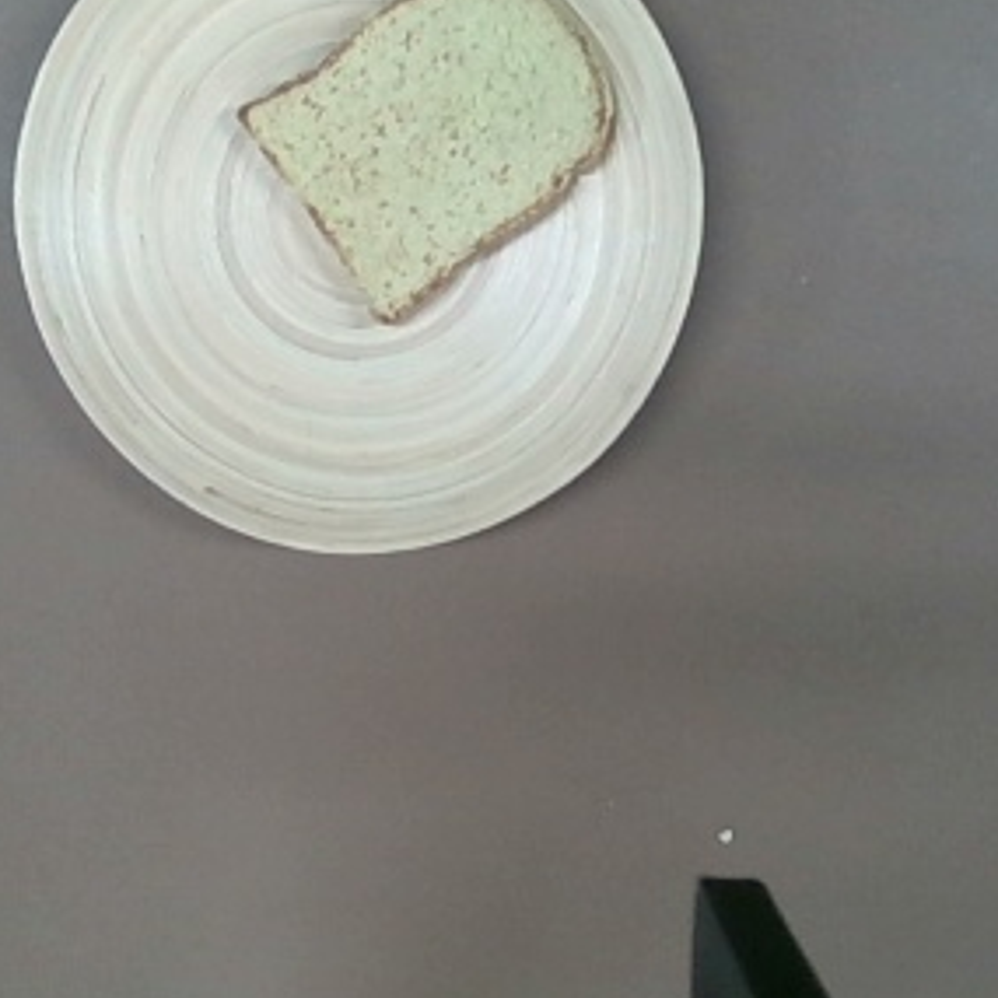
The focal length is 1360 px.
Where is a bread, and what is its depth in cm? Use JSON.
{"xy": [432, 134], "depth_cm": 59.1}
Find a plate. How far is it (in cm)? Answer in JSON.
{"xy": [264, 344], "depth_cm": 62.8}
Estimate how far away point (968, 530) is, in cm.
64.6
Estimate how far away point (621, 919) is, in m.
0.679
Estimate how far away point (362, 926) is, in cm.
68.4
